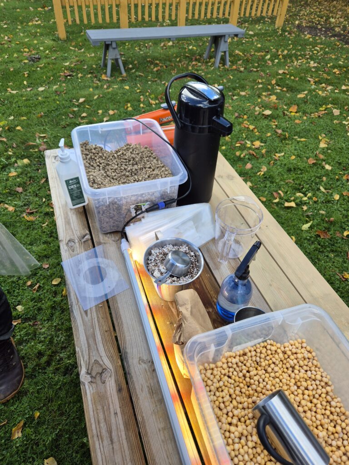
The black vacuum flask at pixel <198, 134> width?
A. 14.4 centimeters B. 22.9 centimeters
A
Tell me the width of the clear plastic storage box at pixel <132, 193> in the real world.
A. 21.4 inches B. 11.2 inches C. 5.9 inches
B
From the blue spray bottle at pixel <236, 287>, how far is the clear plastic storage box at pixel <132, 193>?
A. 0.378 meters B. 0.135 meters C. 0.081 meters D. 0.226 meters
A
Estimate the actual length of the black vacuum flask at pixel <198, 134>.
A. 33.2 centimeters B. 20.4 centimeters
A
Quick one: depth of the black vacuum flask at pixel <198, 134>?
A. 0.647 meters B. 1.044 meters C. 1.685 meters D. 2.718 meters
B
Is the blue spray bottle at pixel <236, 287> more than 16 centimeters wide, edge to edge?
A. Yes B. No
B
